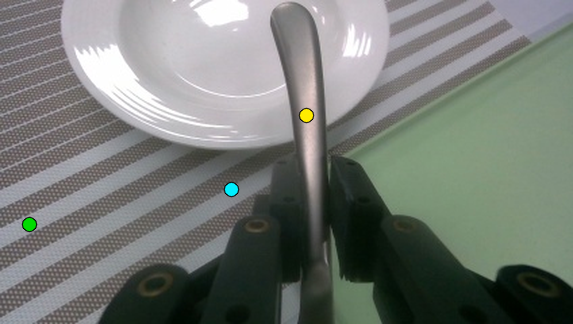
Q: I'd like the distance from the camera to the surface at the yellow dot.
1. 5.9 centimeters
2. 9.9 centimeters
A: 2
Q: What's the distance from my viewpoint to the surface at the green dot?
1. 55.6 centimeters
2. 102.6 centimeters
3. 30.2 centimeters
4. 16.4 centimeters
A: 4
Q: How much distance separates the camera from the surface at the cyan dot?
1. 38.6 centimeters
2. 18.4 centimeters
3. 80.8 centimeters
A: 2
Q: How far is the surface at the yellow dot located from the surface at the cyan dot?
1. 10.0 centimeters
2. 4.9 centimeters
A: 1
